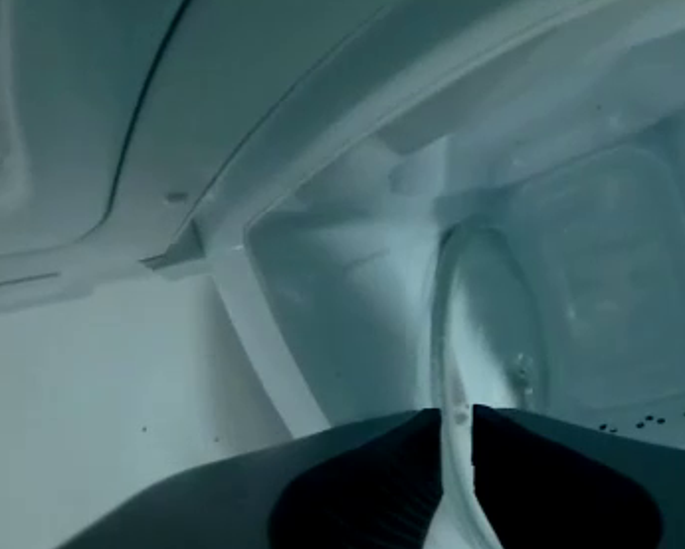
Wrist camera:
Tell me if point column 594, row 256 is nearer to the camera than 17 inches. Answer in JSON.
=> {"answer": true}
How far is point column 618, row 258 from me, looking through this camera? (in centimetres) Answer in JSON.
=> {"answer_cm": 18.1}
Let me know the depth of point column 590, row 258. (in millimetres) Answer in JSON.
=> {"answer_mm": 199}
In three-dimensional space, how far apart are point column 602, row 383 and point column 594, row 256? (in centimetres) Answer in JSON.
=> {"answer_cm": 13.4}
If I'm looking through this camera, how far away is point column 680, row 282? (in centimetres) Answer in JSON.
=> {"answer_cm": 14.4}
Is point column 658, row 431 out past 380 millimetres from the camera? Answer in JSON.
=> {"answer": false}
